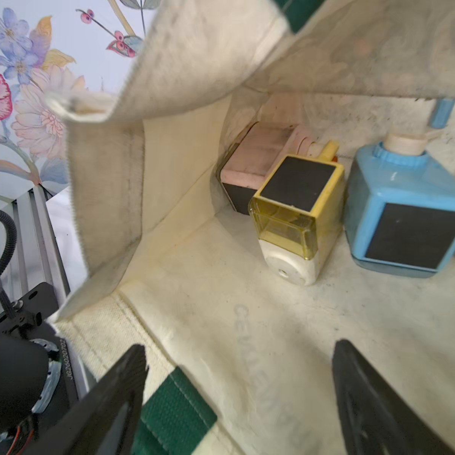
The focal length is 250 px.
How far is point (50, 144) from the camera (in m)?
0.443
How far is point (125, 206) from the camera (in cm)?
10.5
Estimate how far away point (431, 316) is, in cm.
18.2
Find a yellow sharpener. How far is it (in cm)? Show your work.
Location: (294, 212)
Edge pixels: (287, 155), (318, 276)
Span in the image = √((318 − 287)² + (276 − 155)²) = 125 px
Physical span ≈ 9.0 cm
Depth = focal length × physical span ÷ span in the image = 250 × 9.0 ÷ 125 = 18.0 cm
